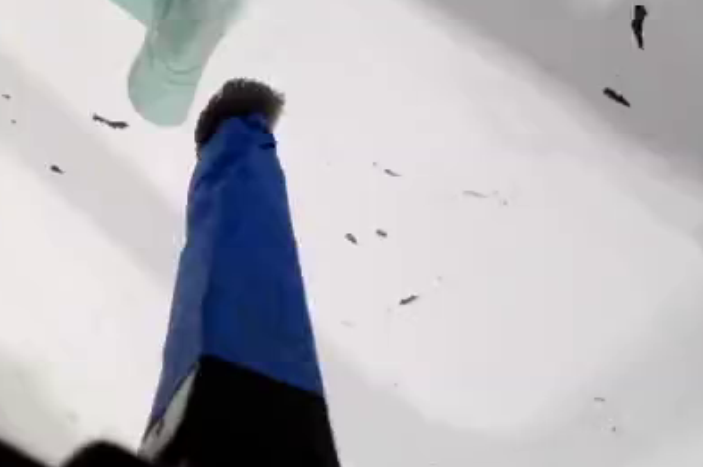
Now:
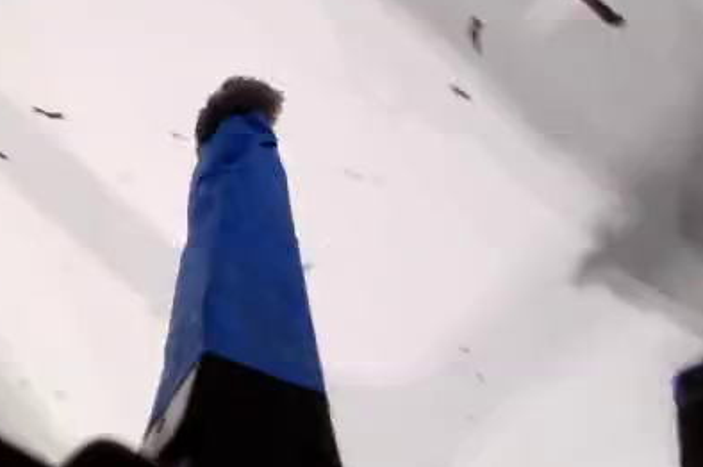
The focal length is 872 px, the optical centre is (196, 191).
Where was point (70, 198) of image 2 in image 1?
[132, 218]
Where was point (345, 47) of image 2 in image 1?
[475, 49]
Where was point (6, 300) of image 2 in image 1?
[55, 326]
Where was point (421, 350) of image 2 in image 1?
[542, 395]
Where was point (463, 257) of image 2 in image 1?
[602, 293]
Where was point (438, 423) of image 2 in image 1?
out of view
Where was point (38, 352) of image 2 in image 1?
[89, 381]
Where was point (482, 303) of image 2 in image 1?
[622, 346]
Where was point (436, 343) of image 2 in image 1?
[560, 388]
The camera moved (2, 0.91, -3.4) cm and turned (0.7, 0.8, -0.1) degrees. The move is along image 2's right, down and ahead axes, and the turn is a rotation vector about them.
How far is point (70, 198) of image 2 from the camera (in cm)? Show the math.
Match in image 1: (132, 218)
Lens distortion: small
Corrected for the turn = (132, 218) rotated by (-0.7, -0.8, 0.1) degrees = (120, 229)
Disparity in x = 120 − 70 = 50 px
Pixels from centre = 120 − 196 = -76 px
Depth = (focal length × move right − pixels from centre × move ahead) ÷ disparity = (872 × 2 − (-76) × (-3.4)) ÷ 50 = (1744 − 258.4) ÷ 50 = 1485.6 ÷ 50 = 29.7 cm
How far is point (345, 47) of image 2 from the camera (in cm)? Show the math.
Match in image 1: (475, 49)
Lens distortion: small
Corrected for the turn = (475, 49) rotated by (-0.7, -0.8, 0.1) degrees = (461, 61)
Disparity in x = 461 − 345 = 116 px
Pixels from centre = 461 − 196 = 265 px
Depth = (focal length × move right − pixels from centre × move ahead) ÷ disparity = (872 × 2 − 265 × (-3.4)) ÷ 116 = (1744 − (-901)) ÷ 116 = 2645 ÷ 116 = 22.8 cm
